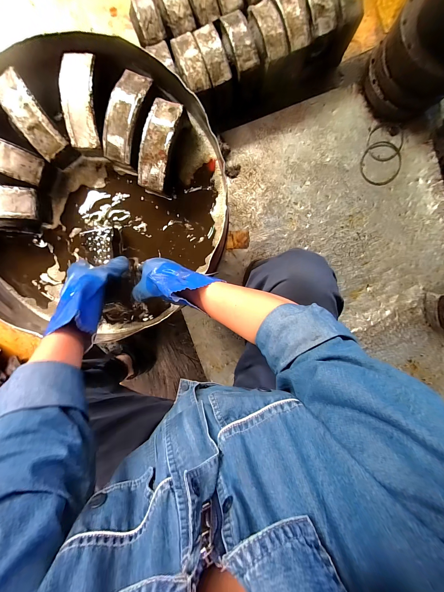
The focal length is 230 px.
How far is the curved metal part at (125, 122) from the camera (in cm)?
44.3
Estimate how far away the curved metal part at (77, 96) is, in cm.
44.0
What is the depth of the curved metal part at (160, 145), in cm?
46.8
